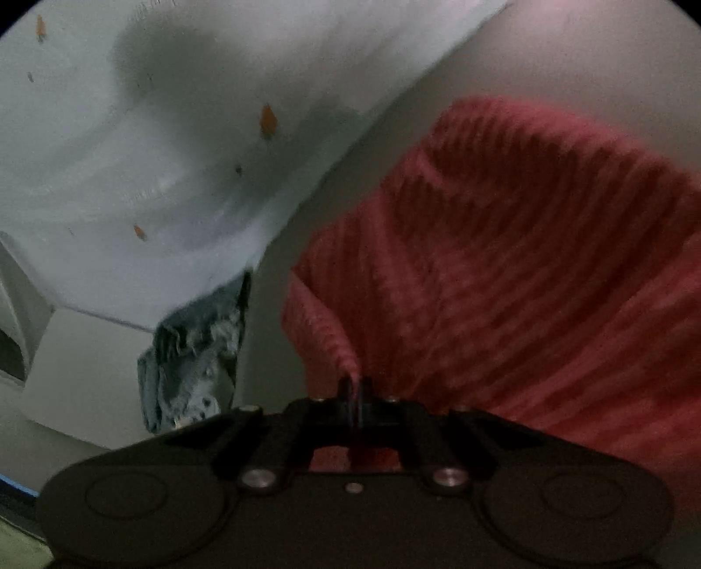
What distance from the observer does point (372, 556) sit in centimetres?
3.8

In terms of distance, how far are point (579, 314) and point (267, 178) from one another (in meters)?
0.52

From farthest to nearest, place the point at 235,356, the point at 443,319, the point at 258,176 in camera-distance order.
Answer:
the point at 235,356, the point at 258,176, the point at 443,319

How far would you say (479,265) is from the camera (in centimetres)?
19.6

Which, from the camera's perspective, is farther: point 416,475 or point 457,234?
point 457,234

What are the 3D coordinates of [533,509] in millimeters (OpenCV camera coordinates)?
(31, 37, 44)

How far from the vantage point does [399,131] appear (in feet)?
1.24

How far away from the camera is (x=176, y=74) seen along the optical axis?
342 millimetres

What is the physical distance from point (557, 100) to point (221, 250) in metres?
0.68

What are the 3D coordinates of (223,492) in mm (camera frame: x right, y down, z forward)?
(-25, 34, 48)

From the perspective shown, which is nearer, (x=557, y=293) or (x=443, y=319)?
(x=557, y=293)

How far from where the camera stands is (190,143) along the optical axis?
0.45 metres

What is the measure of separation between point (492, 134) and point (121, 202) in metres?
0.70

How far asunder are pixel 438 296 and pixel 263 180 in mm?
433

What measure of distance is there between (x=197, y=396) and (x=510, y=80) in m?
0.67

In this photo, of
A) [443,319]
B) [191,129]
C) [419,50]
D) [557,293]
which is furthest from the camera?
[191,129]

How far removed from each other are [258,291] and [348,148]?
34.7 centimetres

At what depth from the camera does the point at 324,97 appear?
0.40 m

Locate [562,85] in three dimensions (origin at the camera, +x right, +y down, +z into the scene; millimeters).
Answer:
(161, -173, 177)

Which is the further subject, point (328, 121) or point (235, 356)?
point (235, 356)

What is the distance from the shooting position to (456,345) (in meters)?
0.18

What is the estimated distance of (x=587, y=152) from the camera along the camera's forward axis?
0.12 meters

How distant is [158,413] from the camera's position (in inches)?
21.80
